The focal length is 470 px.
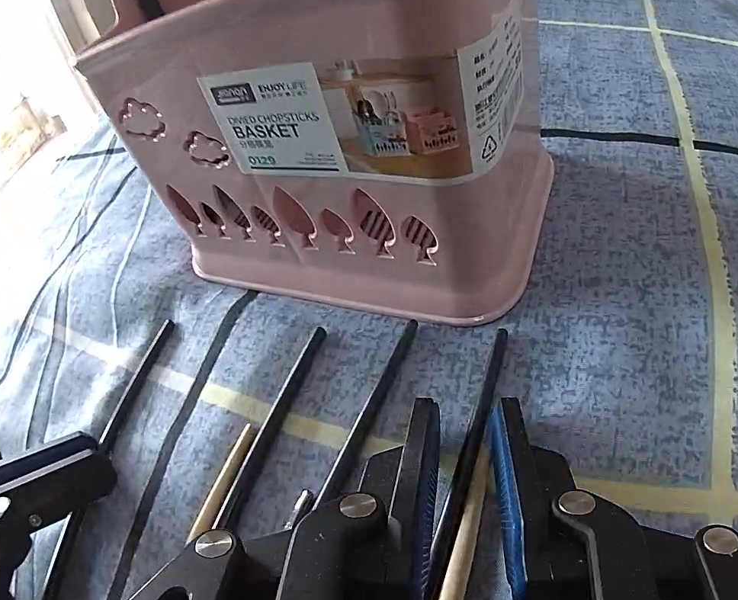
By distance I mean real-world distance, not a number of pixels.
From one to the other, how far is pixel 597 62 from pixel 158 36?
23.2 cm

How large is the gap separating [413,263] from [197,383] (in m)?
0.090

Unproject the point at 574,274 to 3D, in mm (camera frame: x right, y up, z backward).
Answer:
(67, 9, -143)

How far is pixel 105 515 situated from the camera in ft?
0.458

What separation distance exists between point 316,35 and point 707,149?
0.571 ft

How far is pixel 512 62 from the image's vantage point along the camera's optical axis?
10.6cm

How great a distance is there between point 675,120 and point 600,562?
204mm

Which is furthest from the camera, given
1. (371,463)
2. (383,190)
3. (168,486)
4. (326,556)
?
(168,486)

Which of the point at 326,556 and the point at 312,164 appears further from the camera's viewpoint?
the point at 312,164

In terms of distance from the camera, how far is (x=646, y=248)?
5.45 inches

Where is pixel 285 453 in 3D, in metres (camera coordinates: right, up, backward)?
(-0.026, -0.046, -0.136)

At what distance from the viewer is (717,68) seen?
19.7cm

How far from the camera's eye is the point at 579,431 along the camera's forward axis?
11.2 cm

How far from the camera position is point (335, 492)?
0.404 ft

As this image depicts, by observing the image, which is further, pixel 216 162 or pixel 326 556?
pixel 216 162

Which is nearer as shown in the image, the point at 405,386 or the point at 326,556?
the point at 326,556

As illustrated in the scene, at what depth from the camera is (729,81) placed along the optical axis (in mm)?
184

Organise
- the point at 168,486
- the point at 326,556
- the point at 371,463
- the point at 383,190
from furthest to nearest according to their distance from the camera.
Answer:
the point at 168,486
the point at 383,190
the point at 371,463
the point at 326,556

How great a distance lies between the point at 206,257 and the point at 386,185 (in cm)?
10.5

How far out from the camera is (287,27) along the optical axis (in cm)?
8.7

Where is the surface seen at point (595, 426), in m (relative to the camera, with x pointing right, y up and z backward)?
(0.059, -0.034, -0.111)

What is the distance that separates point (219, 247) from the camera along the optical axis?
18.1 cm

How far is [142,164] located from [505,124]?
129 mm
